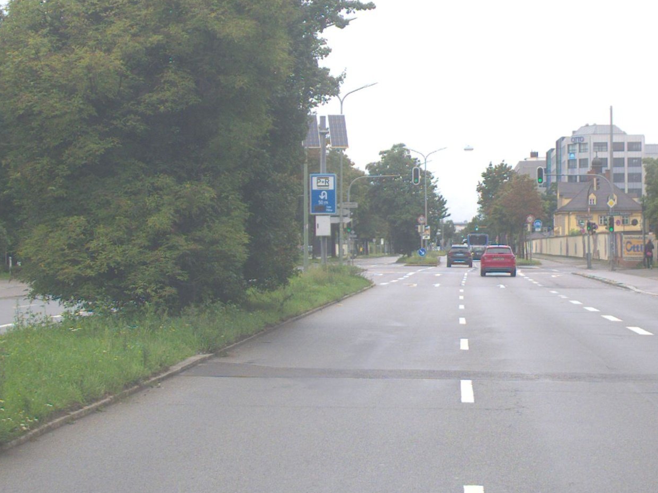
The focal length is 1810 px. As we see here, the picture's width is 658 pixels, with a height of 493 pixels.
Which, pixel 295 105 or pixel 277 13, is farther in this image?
pixel 295 105

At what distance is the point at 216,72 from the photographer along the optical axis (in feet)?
85.9

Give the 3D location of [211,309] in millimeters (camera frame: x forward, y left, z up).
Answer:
(26856, 1740, -921)

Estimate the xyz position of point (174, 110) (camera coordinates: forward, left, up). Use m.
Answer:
(25.63, 2.17, 1.91)

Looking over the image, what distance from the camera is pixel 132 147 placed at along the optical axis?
83.6 ft

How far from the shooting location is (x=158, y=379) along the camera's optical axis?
1824cm

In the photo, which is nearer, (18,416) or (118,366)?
(18,416)

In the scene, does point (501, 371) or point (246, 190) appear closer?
point (501, 371)

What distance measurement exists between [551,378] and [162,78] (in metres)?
12.3

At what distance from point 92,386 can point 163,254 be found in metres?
9.22

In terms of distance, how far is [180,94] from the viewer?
1029 inches

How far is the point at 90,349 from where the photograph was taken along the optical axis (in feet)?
64.0

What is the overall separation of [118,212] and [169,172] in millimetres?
1260

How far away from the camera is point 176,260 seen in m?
24.9

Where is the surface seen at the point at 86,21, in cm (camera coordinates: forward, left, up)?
(2648, 354, 325)

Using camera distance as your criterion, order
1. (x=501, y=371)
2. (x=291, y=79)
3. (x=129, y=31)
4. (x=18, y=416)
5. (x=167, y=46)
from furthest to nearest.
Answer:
1. (x=129, y=31)
2. (x=291, y=79)
3. (x=167, y=46)
4. (x=501, y=371)
5. (x=18, y=416)

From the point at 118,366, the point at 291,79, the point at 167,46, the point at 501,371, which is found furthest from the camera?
the point at 291,79

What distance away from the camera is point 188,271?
2483 cm

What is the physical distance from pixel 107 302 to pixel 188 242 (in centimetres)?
144

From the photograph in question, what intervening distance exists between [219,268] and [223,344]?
4.86m

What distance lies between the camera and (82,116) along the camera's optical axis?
25480mm

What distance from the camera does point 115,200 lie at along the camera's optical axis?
25729 mm

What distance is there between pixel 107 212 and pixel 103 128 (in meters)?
1.22
